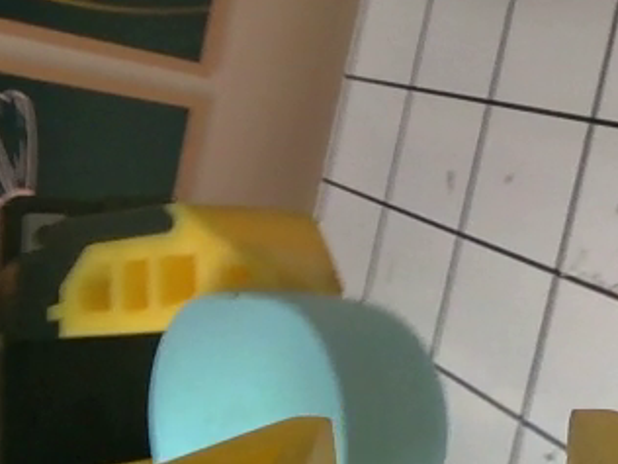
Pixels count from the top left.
- depth of the surface at (511,69): 53.3 centimeters
- farther target (the surface at (100,49), the surface at (603,284)): the surface at (100,49)
- the surface at (290,306) depth value: 12.3 centimeters
- the surface at (36,402) distance from lens: 19.4 centimeters
- the surface at (433,345) z-depth: 58.6 centimeters
- the surface at (124,92) z distance from camera: 71.8 centimeters
